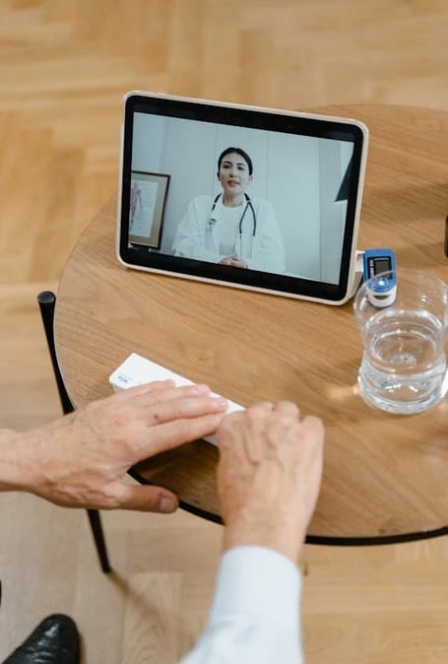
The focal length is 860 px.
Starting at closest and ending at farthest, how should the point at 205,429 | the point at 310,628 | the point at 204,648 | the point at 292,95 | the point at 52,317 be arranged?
the point at 204,648
the point at 205,429
the point at 52,317
the point at 310,628
the point at 292,95

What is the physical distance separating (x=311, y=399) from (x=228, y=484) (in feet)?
0.59

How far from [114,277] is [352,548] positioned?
0.75 metres

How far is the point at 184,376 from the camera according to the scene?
1093mm

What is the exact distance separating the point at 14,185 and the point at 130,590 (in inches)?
49.6

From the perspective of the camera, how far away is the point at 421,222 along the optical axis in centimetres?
124

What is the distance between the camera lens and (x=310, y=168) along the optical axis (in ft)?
3.57

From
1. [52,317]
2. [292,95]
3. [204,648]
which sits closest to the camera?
[204,648]

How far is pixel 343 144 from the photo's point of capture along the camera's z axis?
1.06 meters

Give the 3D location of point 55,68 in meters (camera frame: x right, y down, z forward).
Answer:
(-0.54, -0.85, 2.77)

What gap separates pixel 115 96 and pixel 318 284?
5.58ft

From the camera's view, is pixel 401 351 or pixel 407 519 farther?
pixel 401 351

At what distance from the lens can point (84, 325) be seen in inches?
46.1

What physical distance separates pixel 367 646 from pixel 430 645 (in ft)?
0.36

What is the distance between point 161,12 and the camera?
9.55ft

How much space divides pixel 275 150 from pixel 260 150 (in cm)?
2

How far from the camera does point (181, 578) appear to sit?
1641 mm

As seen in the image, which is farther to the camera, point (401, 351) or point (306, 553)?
point (306, 553)

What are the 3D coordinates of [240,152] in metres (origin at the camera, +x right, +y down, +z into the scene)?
(0.02, -0.23, 1.11)

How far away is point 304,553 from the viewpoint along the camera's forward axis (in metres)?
1.64

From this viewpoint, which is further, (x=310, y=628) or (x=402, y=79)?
(x=402, y=79)

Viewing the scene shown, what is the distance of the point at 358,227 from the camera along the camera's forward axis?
1186mm

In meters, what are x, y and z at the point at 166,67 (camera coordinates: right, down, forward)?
(-0.18, -0.83, 2.70)
